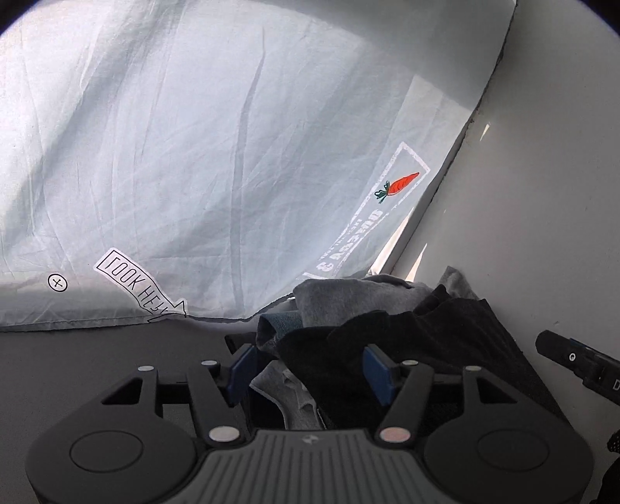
Query: How far is the spot at pixel column 309, row 201 from me, looking through this camera in metres?
Result: That's 0.306 metres.
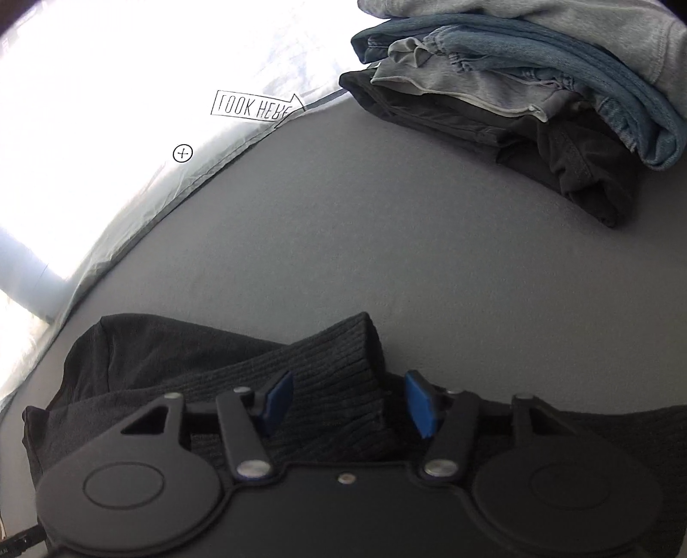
Query: How far is the spot at pixel column 269, row 332 from me, looking through this camera in metres?
Result: That's 0.219 metres.
